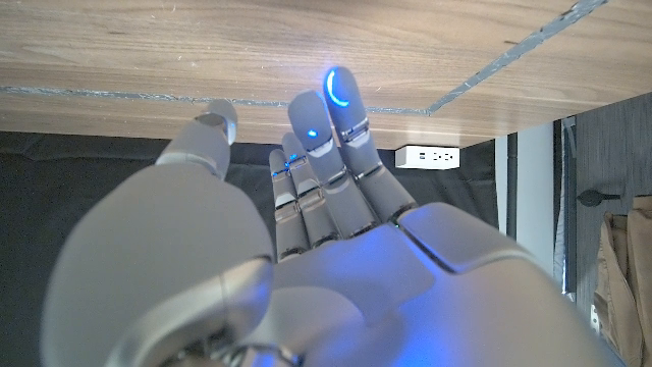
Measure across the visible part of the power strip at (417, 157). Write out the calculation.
Actual size: about 15.1 cm
Opposite edges: (395, 156), (458, 159)
Apparent size = sqrt((458 - 395)^2 + (159 - 156)^2) = 63 px
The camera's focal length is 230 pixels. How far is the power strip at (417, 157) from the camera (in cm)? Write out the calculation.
Distance from the camera = focal length * actual size / apparent size = 230 * 15.1 / 63 = 55.1 cm
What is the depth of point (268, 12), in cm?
17.1
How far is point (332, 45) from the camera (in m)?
0.20
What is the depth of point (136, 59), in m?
0.24
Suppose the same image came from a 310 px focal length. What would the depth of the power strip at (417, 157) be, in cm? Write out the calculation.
Distance from the camera = focal length * actual size / apparent size = 310 * 15.1 / 63 = 74.3 cm
